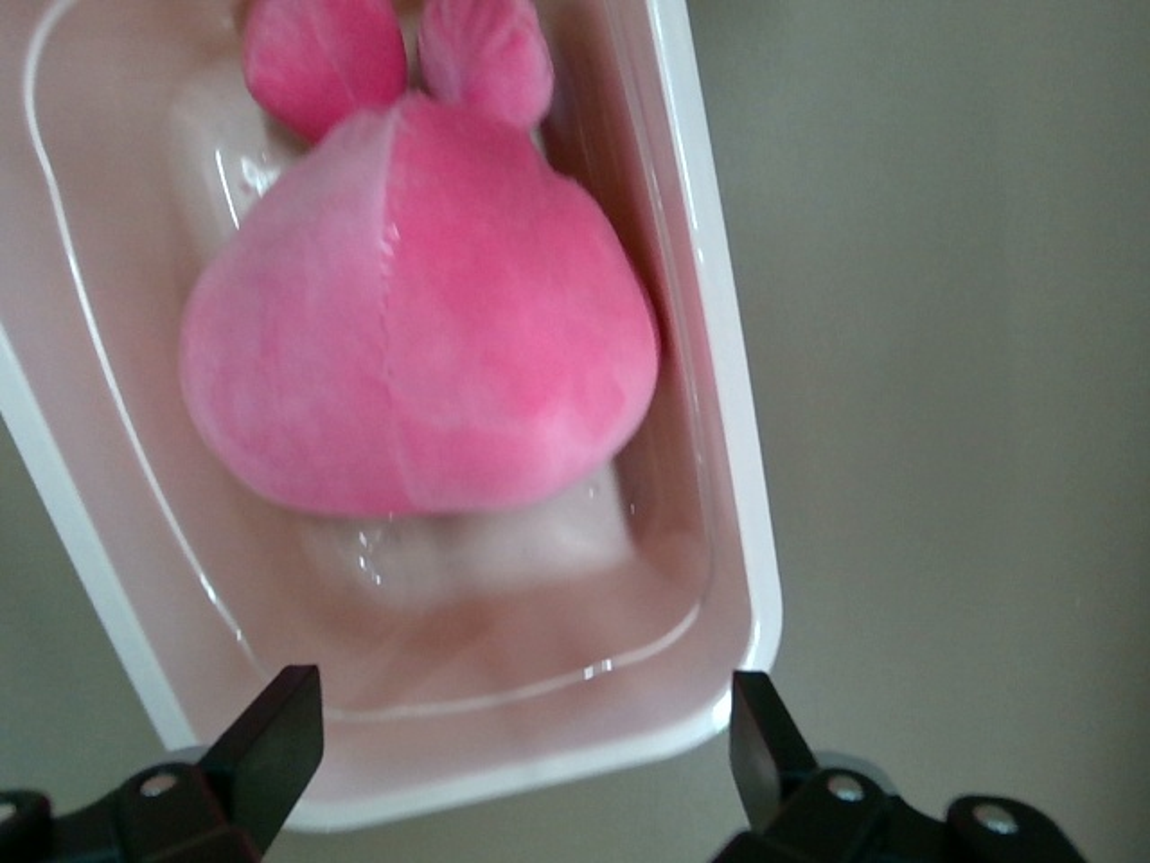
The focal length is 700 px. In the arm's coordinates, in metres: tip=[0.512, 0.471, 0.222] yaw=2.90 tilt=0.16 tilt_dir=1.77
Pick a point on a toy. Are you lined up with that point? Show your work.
Toy: at (414, 324)
Spot straight below the gripper: (527, 439)
Gap right in the image: about -0.035 m
Gap up in the image: about 0.077 m
Image right, in the arm's axes = (cos(yaw), sin(yaw)) = (cos(2.90), sin(2.90)) = (-0.971, 0.239)
Image up, in the arm's axes = (-sin(yaw), cos(yaw)) = (-0.239, -0.971)
Move = gap right * image right + gap up * image up = -0.035 * (-0.971, 0.239) + 0.077 * (-0.239, -0.971) = (0.016, -0.083) m
Target = tip + move = (0.512, 0.471) + (0.016, -0.083) = (0.528, 0.388) m
Length of the move = sqrt(0.016^2 + (-0.083)^2) = 0.085 m
Lined up (within 0.02 m)? 0.085 >= 0.02, so no
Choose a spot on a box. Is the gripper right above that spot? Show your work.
Box: at (721, 448)
Spot straight below the gripper: (527, 439)
Gap right in the image: about 0.069 m
Gap up in the image: about 0.029 m
Image right, in the arm's axes = (cos(yaw), sin(yaw)) = (cos(2.90), sin(2.90)) = (-0.971, 0.239)
Image up, in the arm's axes = (-sin(yaw), cos(yaw)) = (-0.239, -0.971)
Move = gap right * image right + gap up * image up = 0.069 * (-0.971, 0.239) + 0.029 * (-0.239, -0.971) = (-0.074, -0.012) m
Target = tip + move = (0.512, 0.471) + (-0.074, -0.012) = (0.438, 0.459) m
Length of the move = sqrt((-0.074)^2 + (-0.012)^2) = 0.075 m
Lined up (within 0.02 m)? 0.075 >= 0.02, so no
